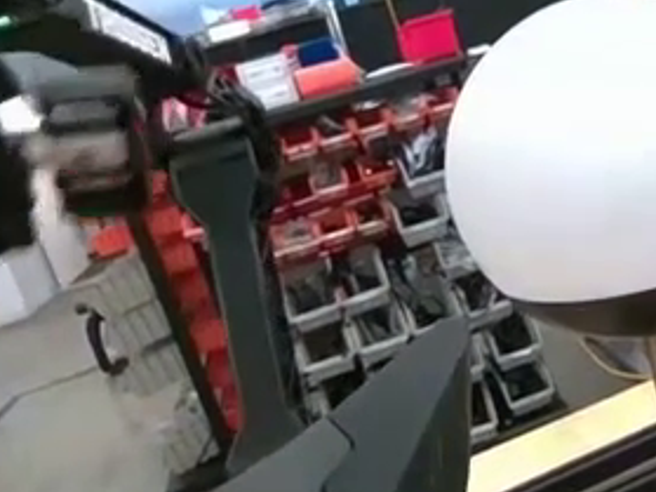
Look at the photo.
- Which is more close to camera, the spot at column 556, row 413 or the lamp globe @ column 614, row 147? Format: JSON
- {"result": "lamp globe @ column 614, row 147"}
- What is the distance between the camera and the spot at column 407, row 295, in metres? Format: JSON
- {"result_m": 2.259}
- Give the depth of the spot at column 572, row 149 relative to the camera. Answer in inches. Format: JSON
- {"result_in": 14.3}
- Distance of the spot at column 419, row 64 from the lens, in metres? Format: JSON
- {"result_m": 2.150}
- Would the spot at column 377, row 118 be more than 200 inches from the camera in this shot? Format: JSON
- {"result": false}
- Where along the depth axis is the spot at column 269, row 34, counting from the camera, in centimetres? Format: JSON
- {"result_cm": 384.6}
